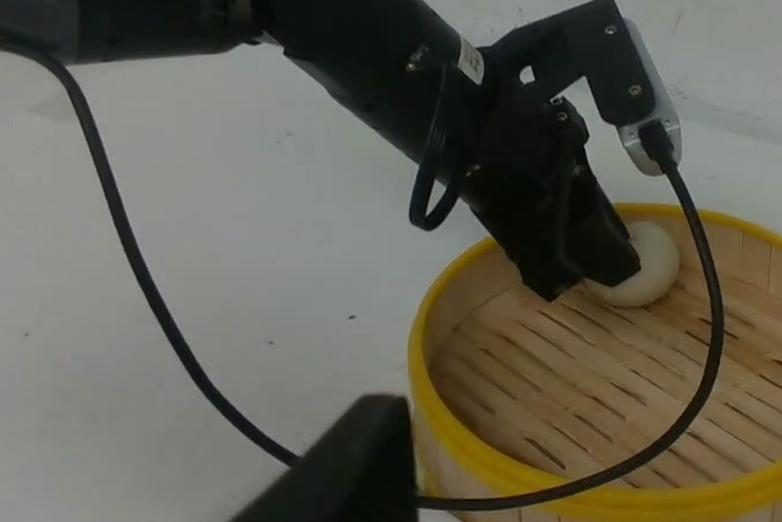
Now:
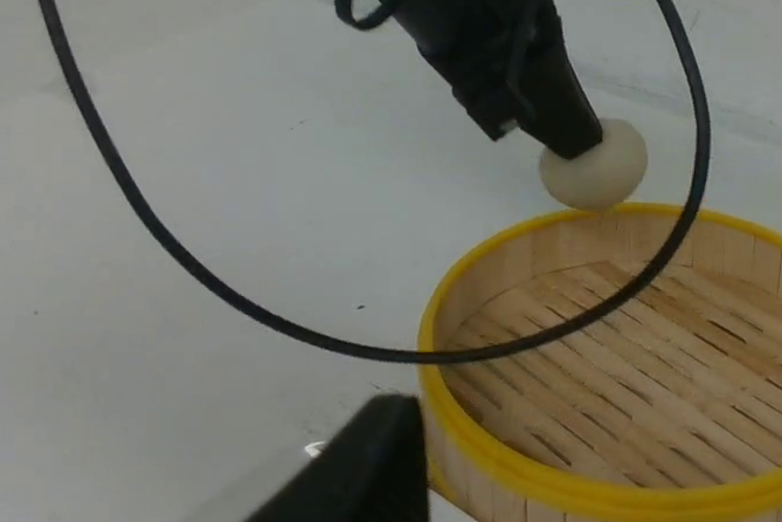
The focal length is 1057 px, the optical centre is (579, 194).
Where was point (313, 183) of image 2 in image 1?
[301, 195]
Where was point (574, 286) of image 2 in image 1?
hidden
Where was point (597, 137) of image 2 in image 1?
moved
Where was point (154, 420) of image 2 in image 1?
[147, 439]
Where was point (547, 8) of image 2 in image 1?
moved
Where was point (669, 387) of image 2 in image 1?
[661, 387]
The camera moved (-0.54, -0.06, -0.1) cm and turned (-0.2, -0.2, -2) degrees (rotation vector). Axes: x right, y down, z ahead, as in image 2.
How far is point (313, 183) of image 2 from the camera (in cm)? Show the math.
In image 1: (301, 195)
Lens distortion: small
With the camera's turn undone = (301, 195) rotated by (0.2, 0.2, 2) degrees = (305, 182)
Disparity in x = 305 − 313 = -8 px, too small to triangulate
Depth by eye ≈ 78.1 cm
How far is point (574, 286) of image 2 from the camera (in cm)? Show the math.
In image 1: hidden, so can't triangulate
Depth by eye ≈ 62.4 cm
